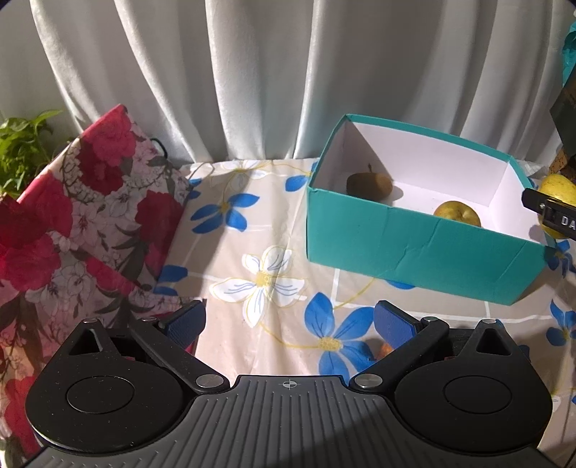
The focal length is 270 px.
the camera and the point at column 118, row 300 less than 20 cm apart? no
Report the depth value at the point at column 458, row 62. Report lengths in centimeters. 33.0 cm
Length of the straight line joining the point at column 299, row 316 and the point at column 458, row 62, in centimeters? 49.3 cm
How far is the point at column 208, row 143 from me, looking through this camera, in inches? 18.8 in
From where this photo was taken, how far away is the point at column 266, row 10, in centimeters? 28.1 cm
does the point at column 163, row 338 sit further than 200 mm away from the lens no
